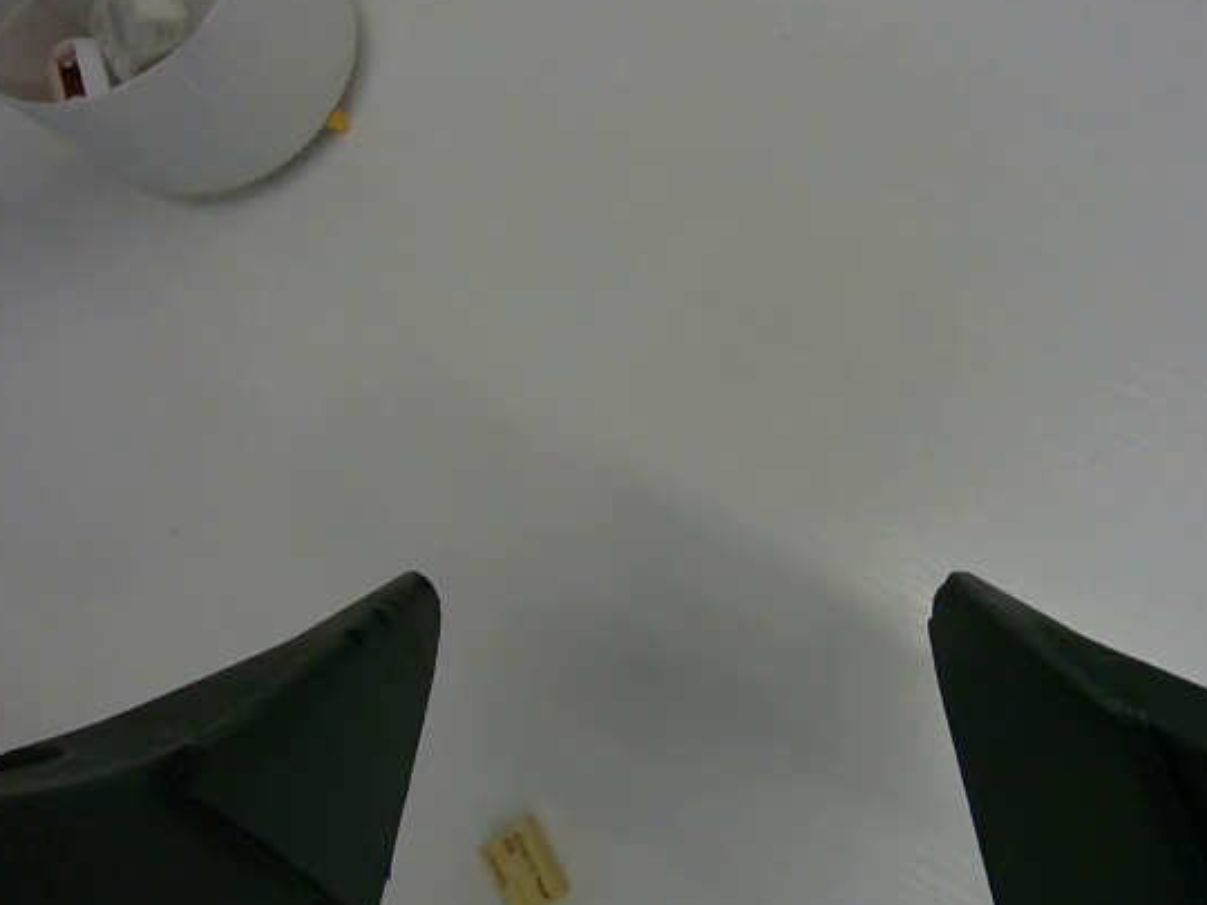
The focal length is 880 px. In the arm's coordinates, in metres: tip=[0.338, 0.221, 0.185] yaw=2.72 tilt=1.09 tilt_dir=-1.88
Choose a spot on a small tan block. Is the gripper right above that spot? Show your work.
Small tan block: pixel (528, 874)
Where the gripper would land: (789, 638)
Gap right in the image ≈ -0.098 m
Gap up in the image ≈ -0.085 m
Image right, in the arm's axes = (cos(yaw), sin(yaw)) = (cos(2.72), sin(2.72)) = (-0.912, 0.409)
Image up, in the arm's axes = (-sin(yaw), cos(yaw)) = (-0.409, -0.912)
Move = gap right · image right + gap up · image up = -0.098 · (-0.912, 0.409) + (-0.085) · (-0.409, -0.912) = (0.124, 0.037) m
Target = tip + move = (0.338, 0.221) + (0.124, 0.037) = (0.462, 0.258) m
Distance to move = √(0.124² + 0.037²) = 0.129 m
Lined up (within 0.02 m)? 0.129 ≥ 0.02, so no
